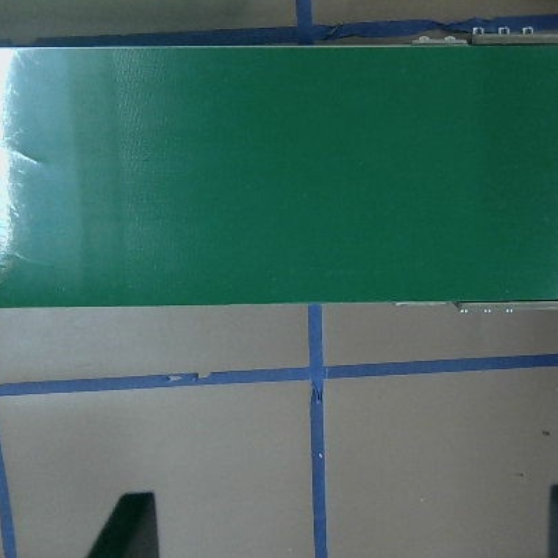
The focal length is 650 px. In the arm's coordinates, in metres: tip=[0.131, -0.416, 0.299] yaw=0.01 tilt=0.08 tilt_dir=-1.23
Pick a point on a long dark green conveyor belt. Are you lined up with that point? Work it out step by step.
Long dark green conveyor belt: at (217, 174)
Going straight down, the gripper lands at: (311, 296)
Gap right in the picture ≈ -0.053 m
Gap up in the picture ≈ 0.075 m
Picture right, in the arm's axes = (cos(yaw), sin(yaw)) = (cos(0.01), sin(0.01)) = (1.000, 0.010)
Picture up, in the arm's axes = (-sin(yaw), cos(yaw)) = (-0.010, 1.000)
Move = gap right × picture right + gap up × picture up = -0.053 × (1.000, 0.010) + 0.075 × (-0.010, 1.000) = (-0.054, 0.074) m
Goal = tip + move = (0.131, -0.416) + (-0.054, 0.074) = (0.077, -0.342) m
Length of the move = √((-0.054)² + 0.074²) = 0.092 m
Lined up (within 0.02 m)? 0.092 ≥ 0.02, so no
